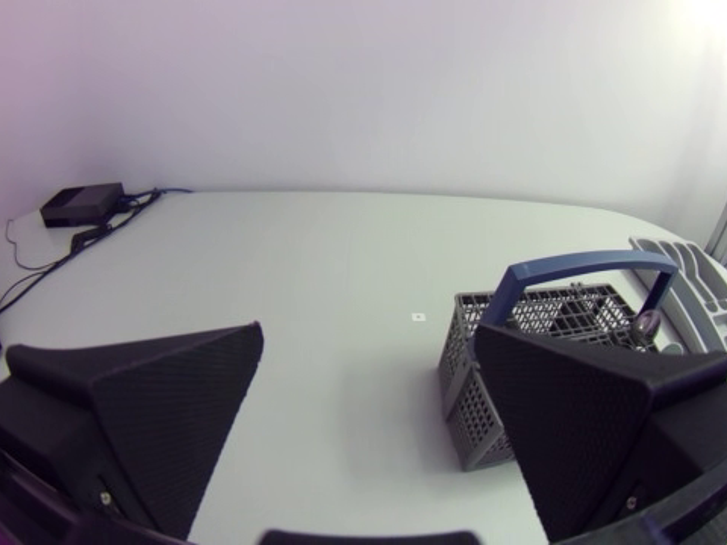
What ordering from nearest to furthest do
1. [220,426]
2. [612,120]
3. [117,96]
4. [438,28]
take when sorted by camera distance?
1. [220,426]
2. [438,28]
3. [117,96]
4. [612,120]

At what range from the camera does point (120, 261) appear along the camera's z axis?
1.740 ft

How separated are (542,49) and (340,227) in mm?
579

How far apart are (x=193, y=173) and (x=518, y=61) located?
0.771m

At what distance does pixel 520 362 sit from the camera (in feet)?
0.262

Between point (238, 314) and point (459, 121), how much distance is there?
571 mm

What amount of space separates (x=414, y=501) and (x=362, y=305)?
27.7 cm

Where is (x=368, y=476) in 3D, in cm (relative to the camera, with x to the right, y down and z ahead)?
(0.4, 20.1, 29.6)

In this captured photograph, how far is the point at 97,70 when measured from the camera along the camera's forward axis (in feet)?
1.678

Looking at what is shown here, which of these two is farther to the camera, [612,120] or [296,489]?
[612,120]

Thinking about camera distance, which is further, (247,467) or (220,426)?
(247,467)

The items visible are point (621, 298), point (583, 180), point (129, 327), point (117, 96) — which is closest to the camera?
point (621, 298)

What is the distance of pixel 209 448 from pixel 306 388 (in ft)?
1.041

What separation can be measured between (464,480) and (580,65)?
81.5 centimetres

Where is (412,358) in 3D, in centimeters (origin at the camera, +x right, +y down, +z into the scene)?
(6.0, 10.7, 41.4)

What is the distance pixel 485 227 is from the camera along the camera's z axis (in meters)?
0.661

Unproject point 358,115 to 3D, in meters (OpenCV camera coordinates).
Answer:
(-0.012, -0.319, 0.649)

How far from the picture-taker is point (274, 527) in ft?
0.807

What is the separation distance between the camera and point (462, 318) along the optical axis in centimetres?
31.2

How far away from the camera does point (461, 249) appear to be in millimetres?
600

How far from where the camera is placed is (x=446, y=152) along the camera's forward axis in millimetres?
704

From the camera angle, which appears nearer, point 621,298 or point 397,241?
point 621,298

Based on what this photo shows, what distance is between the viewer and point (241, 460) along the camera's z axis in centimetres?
29.8
